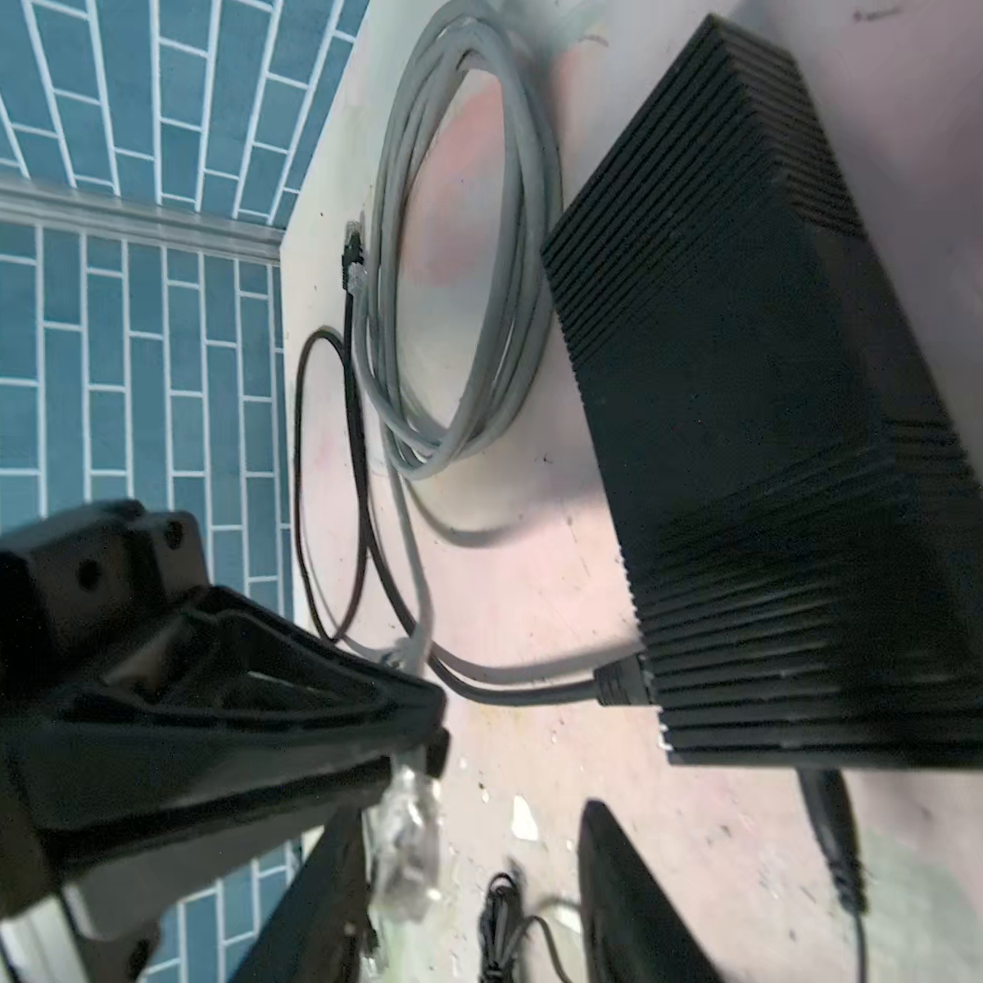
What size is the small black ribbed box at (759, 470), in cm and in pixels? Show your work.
Physical size ≈ 13.8 cm
Edge pixels: (613, 146), (893, 767)
Size in pixels = sqrt((893 - 613)^2 + (767 - 146)^2) = 681 px
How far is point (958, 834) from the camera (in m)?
0.10
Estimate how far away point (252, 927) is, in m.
0.68
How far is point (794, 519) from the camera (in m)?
0.10
